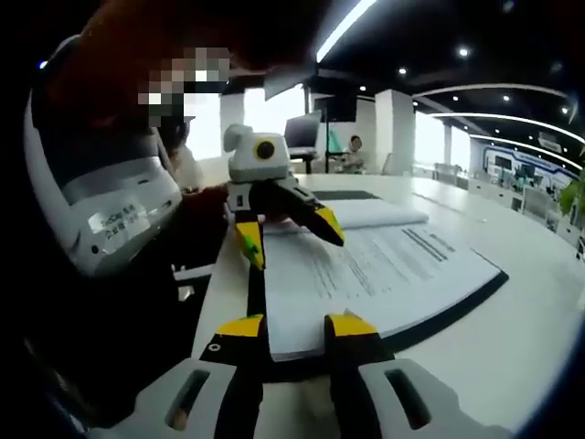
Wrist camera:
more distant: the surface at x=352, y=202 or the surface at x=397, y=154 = surface at x=397, y=154
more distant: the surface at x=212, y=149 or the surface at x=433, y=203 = surface at x=212, y=149
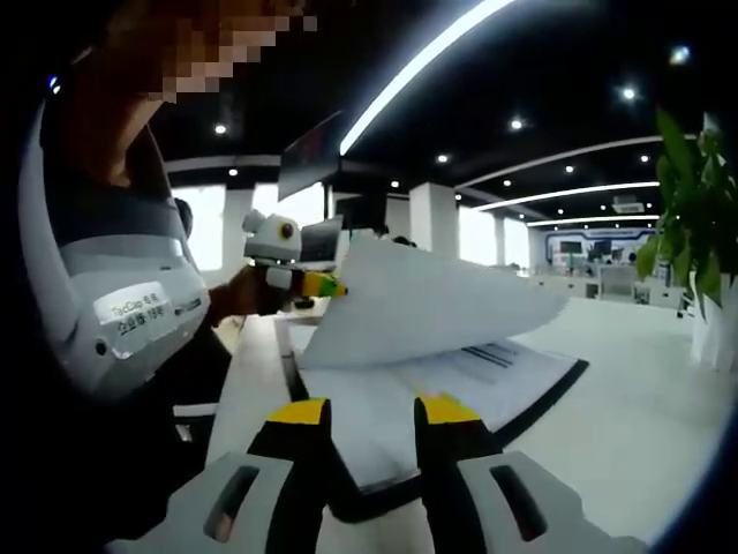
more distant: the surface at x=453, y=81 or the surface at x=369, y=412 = surface at x=453, y=81
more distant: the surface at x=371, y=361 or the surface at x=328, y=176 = surface at x=328, y=176
